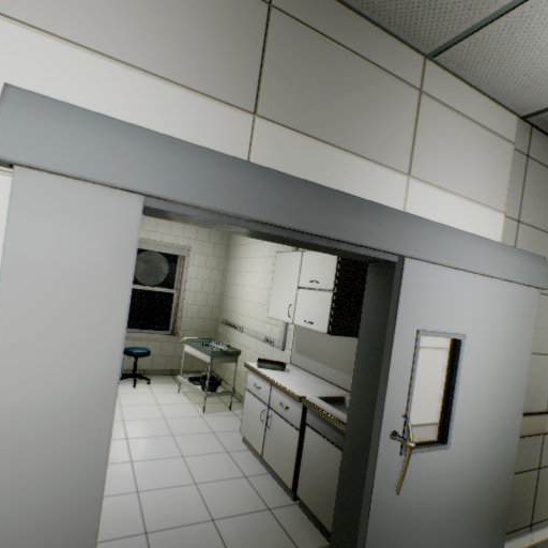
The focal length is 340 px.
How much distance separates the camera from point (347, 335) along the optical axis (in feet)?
10.5

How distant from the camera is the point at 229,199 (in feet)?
4.57

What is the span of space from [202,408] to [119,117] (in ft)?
14.4

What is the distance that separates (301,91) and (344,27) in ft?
1.47

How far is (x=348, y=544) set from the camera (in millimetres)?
1972

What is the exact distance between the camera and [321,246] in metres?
1.77

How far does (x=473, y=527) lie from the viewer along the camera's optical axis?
2.34m

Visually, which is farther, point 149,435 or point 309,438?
point 149,435

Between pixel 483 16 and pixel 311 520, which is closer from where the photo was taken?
pixel 483 16

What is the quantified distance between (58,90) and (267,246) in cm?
420

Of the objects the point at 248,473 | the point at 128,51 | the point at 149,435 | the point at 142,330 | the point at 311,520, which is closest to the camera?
the point at 128,51

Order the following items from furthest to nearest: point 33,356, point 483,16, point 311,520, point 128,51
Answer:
1. point 311,520
2. point 483,16
3. point 128,51
4. point 33,356

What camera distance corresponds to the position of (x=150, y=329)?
20.5ft

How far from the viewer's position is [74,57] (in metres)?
1.25

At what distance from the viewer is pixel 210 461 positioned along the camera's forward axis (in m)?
3.42

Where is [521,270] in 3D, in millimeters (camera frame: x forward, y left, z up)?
(2409, -1708, 19)

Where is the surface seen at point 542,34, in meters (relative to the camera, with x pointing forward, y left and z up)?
(1.81, -1.34, 1.19)

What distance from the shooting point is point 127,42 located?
1.33 m

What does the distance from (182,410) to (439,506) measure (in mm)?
3471

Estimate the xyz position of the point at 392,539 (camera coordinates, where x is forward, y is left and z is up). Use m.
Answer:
(1.96, -0.70, -1.57)

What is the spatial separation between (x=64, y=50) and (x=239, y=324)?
193 inches

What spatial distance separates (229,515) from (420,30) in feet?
11.4

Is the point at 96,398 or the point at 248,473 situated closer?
the point at 96,398
